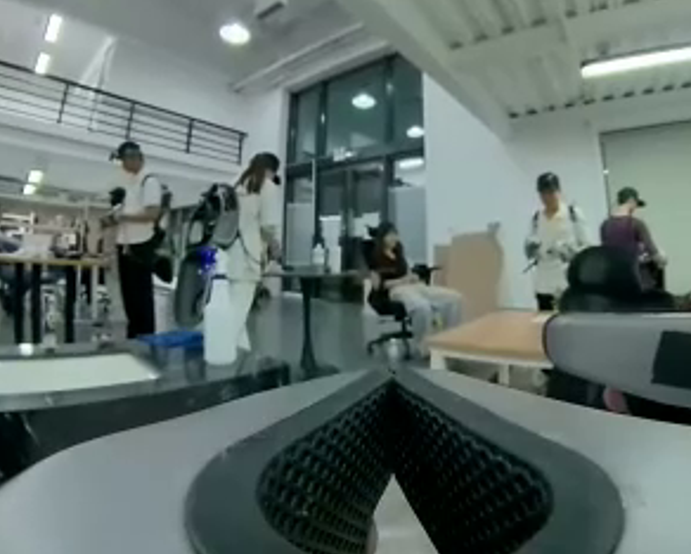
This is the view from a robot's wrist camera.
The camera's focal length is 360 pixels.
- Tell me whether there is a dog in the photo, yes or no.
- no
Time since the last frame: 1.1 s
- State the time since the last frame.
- 1.1 s
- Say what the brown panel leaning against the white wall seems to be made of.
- cardboard
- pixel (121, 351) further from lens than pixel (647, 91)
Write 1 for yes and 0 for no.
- 0
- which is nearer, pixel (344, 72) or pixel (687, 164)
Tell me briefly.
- I'd say pixel (687, 164).
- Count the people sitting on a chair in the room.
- one
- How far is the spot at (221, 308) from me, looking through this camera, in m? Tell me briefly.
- It's roughly 0.9m from the lens.
